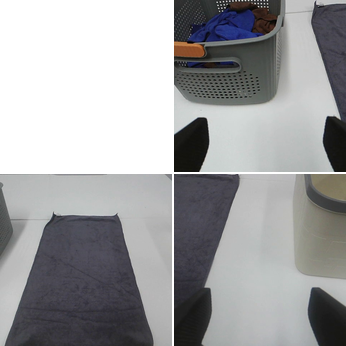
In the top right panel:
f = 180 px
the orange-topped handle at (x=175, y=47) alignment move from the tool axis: left by 13.9 centimetres, then up by 1.9 centimetres
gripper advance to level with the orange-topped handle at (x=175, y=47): 19.1 centimetres
